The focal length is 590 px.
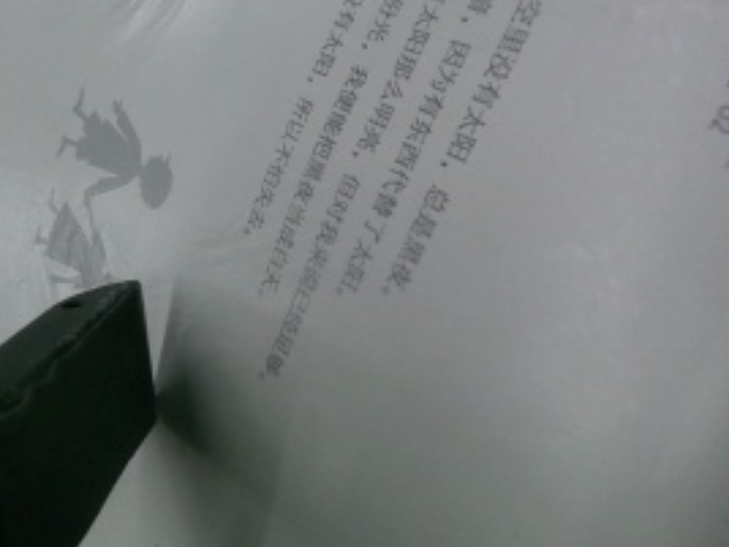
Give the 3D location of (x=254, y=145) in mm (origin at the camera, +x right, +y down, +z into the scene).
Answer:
(-16, -19, 86)

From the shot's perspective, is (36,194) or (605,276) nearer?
(605,276)

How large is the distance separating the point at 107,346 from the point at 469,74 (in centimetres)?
6.2

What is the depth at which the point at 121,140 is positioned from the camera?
0.331 ft

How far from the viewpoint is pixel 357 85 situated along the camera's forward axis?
79 millimetres

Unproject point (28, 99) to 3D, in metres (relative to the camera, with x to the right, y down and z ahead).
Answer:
(-0.071, -0.037, 0.124)

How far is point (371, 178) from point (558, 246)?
0.083 ft

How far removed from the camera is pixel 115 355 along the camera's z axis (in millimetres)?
81

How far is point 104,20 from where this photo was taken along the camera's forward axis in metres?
0.110

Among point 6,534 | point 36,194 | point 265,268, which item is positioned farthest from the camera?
point 36,194

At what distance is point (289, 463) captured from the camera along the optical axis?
0.080 m

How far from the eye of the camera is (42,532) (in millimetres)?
66

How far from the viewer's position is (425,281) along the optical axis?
71mm

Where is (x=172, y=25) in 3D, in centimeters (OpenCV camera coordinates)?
(-3.2, -4.2, 9.9)

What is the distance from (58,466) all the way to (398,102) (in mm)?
60

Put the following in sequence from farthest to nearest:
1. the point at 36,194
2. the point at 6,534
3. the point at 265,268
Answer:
the point at 36,194
the point at 265,268
the point at 6,534

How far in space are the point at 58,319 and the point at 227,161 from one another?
0.032 meters

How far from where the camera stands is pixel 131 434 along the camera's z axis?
8.5 centimetres

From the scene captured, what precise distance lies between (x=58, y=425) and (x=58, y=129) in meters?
0.068

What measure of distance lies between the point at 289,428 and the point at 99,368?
2.6 centimetres

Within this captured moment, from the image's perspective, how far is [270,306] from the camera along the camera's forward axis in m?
0.081

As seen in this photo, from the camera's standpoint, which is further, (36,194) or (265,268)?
(36,194)

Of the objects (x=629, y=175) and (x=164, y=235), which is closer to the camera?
(x=629, y=175)
